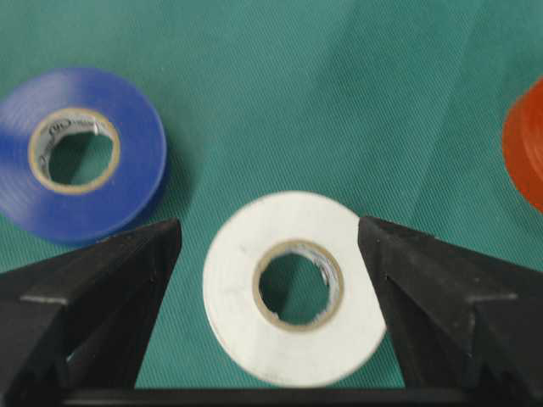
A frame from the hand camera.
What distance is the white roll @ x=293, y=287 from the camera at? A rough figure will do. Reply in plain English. About 24 cm from the camera.
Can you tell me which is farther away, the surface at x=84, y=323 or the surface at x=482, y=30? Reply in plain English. That would be the surface at x=482, y=30.
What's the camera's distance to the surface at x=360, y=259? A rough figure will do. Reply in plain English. Maybe 22 cm.
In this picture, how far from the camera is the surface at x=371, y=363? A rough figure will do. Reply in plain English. Approximately 23 cm.
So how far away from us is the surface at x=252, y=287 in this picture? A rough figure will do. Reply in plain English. I'd say 22 cm.
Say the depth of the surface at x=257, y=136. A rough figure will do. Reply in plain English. It's roughly 25 cm from the lens.
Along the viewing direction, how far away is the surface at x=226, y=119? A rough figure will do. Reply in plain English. Close to 25 cm.
